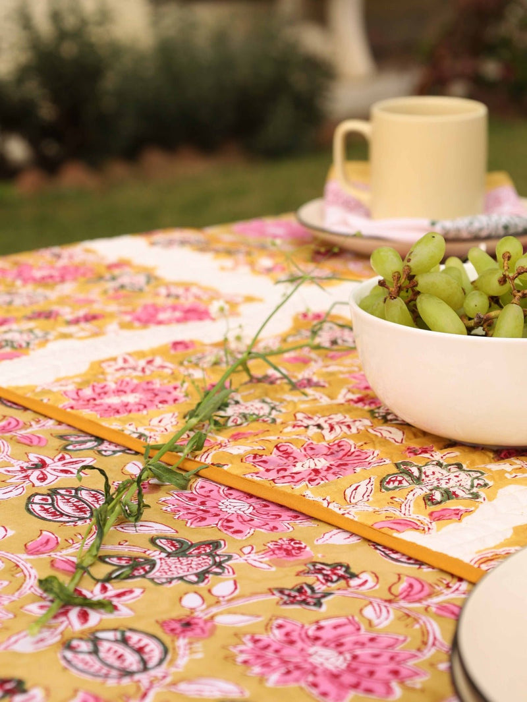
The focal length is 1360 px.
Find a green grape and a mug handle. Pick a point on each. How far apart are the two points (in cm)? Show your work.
Green grape: at (439, 315), depth ≈ 61.0 cm
Mug handle: at (342, 155), depth ≈ 108.8 cm
Gap in the image plane ≈ 14.1 cm
Depth gap = 108.8 - 61.0 = 47.8 cm
Total distance = √(gap in the image plane² + depth gap²) = √(14.1² + 47.8²) = 49.8 cm
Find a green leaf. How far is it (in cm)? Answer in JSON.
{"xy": [72, 596], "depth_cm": 52.4}
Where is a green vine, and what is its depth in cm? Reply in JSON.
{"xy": [163, 472], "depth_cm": 61.6}
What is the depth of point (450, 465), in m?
0.623
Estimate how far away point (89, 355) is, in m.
0.793
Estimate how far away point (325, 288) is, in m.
0.928
